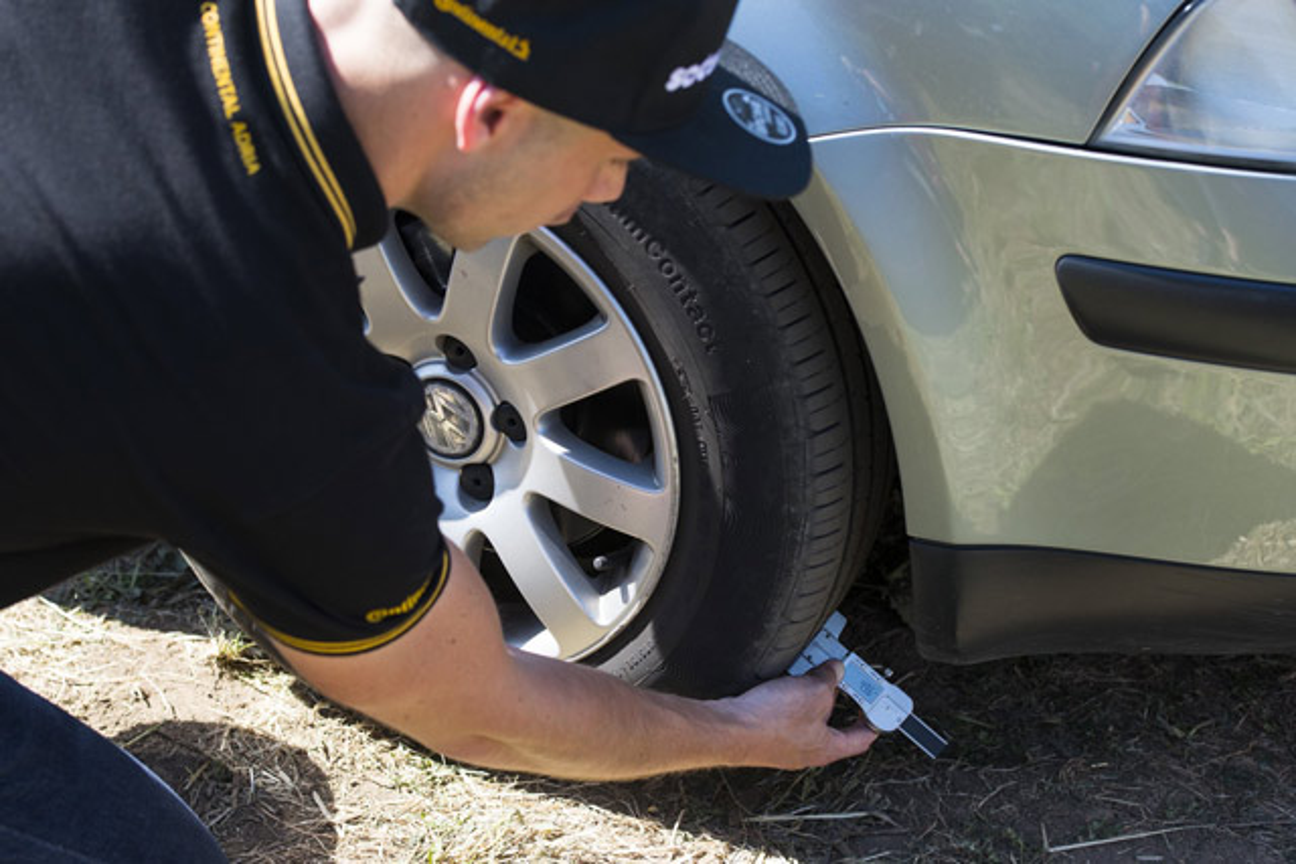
breadth of the car tire - 0.6 feet
straight-line distance the cap brim located at (738, 134) to the wheel center cap located at (450, 419) - 2.0 feet
the car tire z-depth - 6.3 feet
